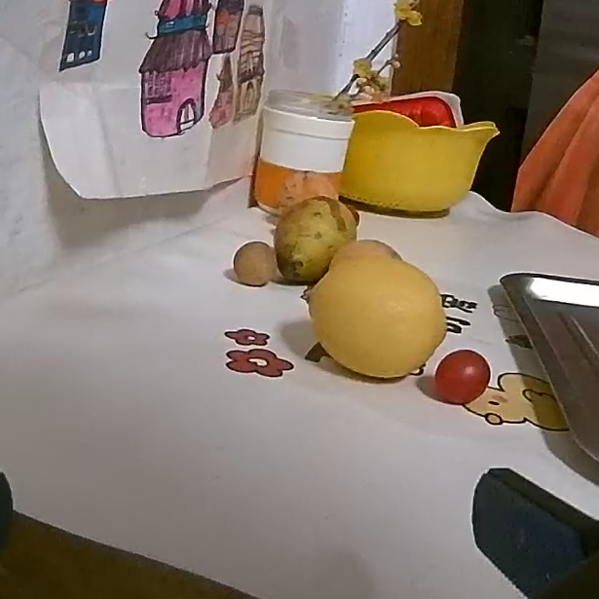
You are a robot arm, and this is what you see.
- the round yellow lemon at <379, 319> est. width: 0.06 metres.
- the yellow plastic bowl at <400, 166>–the round yellow lemon at <379, 319> distance: 0.41 metres.
- which farther the round yellow lemon at <379, 319> or the yellow plastic bowl: The yellow plastic bowl.
